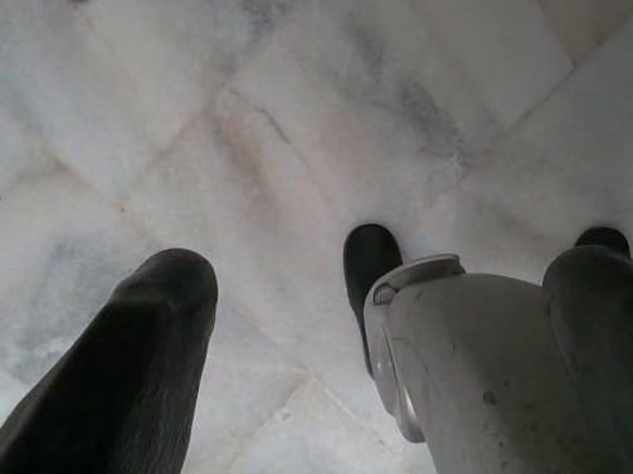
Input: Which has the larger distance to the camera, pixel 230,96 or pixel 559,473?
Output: Pixel 230,96
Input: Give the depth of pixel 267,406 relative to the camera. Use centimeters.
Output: About 61.1 centimetres
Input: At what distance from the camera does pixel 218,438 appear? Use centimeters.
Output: About 61.7 centimetres
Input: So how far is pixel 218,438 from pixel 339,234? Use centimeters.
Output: About 28.4 centimetres
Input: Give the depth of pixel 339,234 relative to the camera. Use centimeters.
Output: About 59.4 centimetres
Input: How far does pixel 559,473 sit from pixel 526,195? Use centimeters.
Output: About 52.5 centimetres
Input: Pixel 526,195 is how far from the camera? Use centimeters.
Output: About 57.4 centimetres
